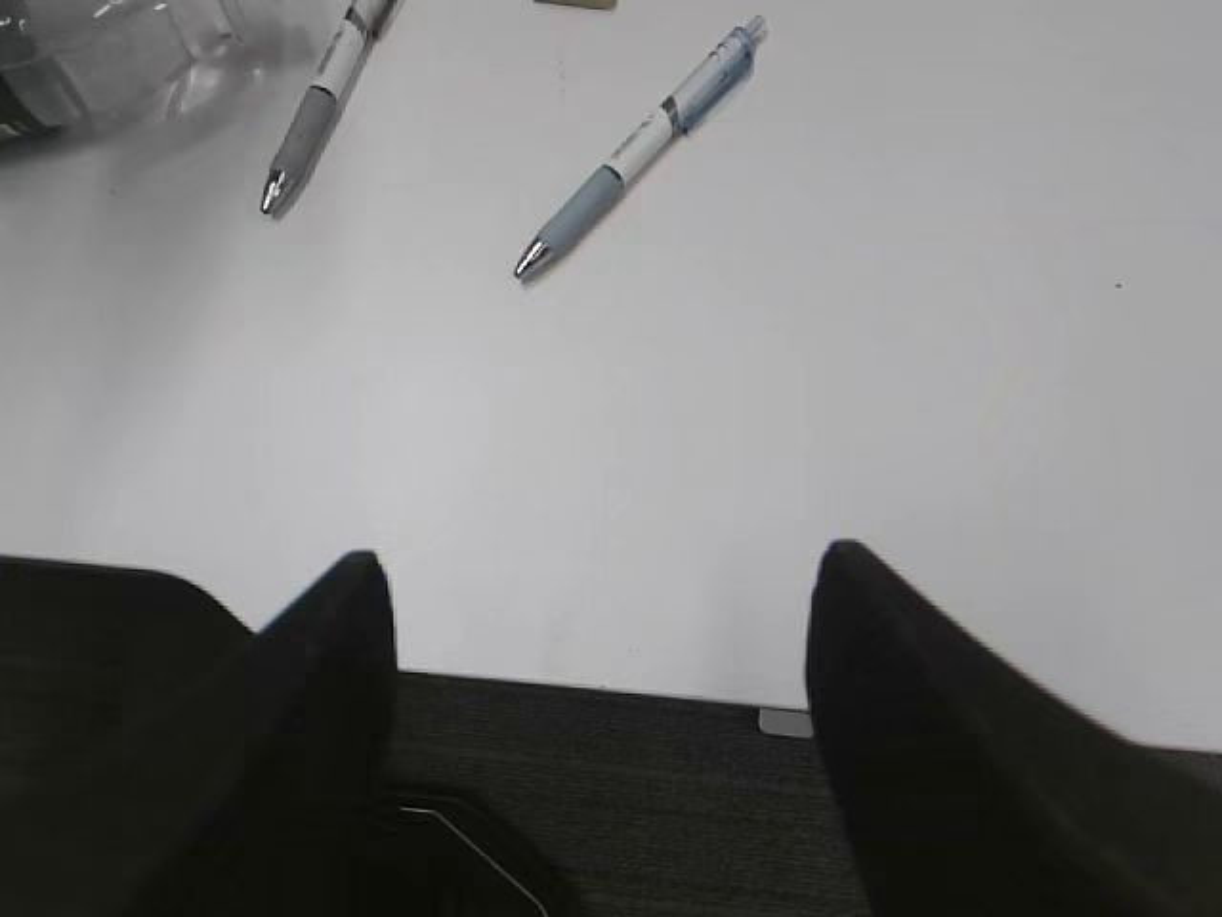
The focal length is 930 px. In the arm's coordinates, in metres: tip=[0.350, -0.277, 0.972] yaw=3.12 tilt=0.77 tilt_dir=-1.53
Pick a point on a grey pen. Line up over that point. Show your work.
Grey pen: pixel (732, 58)
Going straight down, the gripper lands at: (629, 700)
Offset right in the picture ≈ 0.043 m
Offset up in the picture ≈ 0.238 m
Picture right, in the arm's axes = (cos(yaw), sin(yaw)) = (cos(3.12), sin(3.12)) = (-1.000, 0.022)
Picture up, in the arm's axes = (-sin(yaw), cos(yaw)) = (-0.022, -1.000)
Move = offset right * picture right + offset up * picture up = 0.043 * (-1.000, 0.022) + 0.238 * (-0.022, -1.000) = (-0.048, -0.237) m
Target = tip + move = (0.350, -0.277) + (-0.048, -0.237) = (0.302, -0.514) m
Length of the move = sqrt((-0.048)^2 + (-0.237)^2) = 0.242 m
Lined up before the move (within 0.02 m)? 0.242 >= 0.02, so no
